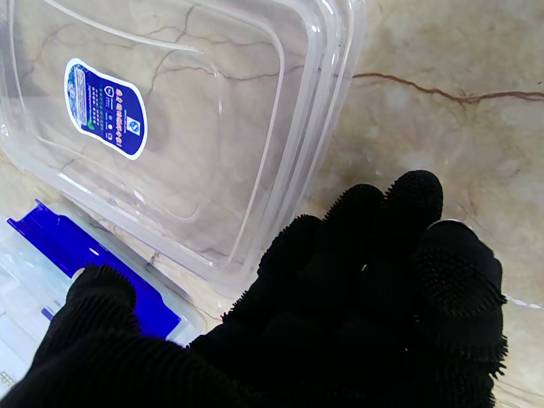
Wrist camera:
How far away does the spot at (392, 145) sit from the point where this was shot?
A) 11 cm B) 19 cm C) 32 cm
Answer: A) 11 cm
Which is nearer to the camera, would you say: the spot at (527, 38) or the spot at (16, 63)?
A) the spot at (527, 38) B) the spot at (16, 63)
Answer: A) the spot at (527, 38)
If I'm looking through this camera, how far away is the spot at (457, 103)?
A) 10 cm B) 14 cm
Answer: A) 10 cm
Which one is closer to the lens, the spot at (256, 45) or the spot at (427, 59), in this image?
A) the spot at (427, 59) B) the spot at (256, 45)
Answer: A) the spot at (427, 59)
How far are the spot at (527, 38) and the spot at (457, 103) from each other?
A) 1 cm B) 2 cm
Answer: B) 2 cm
